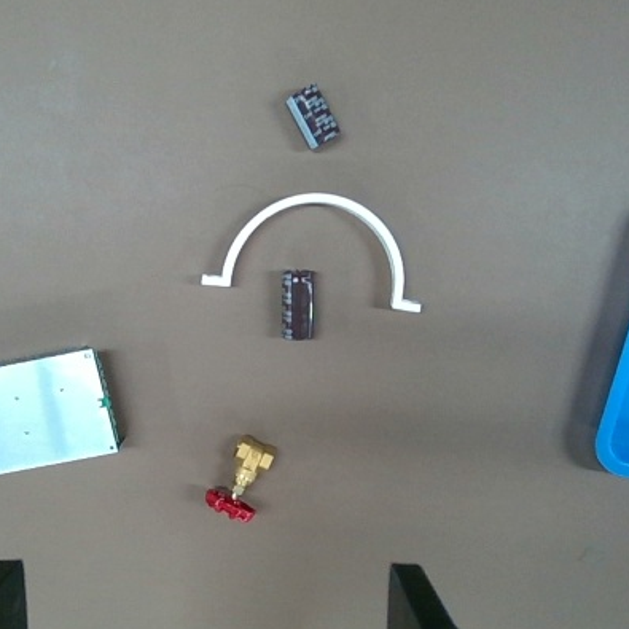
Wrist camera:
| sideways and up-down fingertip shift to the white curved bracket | 6.8 centimeters right and 17.2 centimeters up |
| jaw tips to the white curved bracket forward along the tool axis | 38.6 centimeters |
